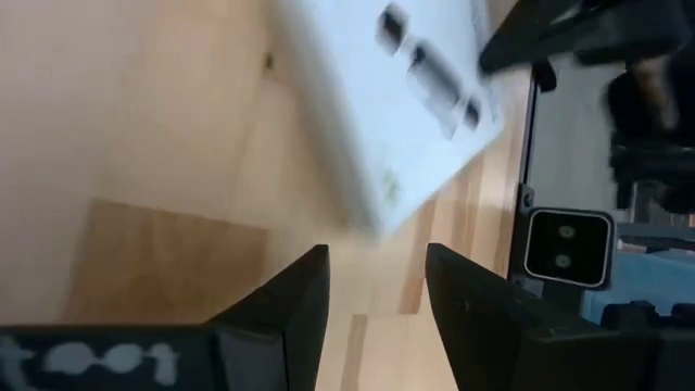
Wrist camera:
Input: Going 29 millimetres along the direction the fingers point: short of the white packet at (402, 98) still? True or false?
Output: true
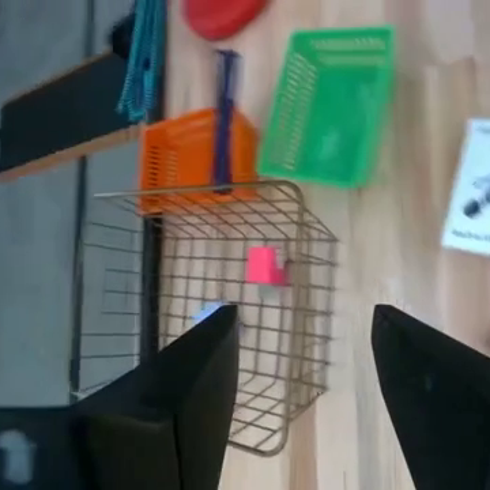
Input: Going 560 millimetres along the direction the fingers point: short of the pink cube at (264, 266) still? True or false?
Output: false
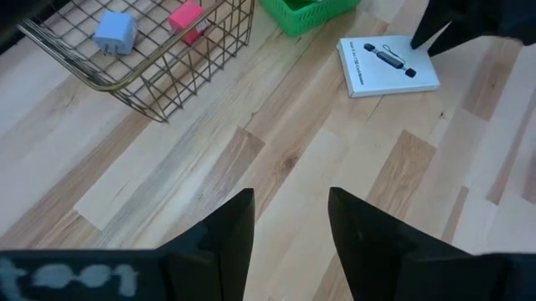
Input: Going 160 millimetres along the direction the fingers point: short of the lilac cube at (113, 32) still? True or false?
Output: true
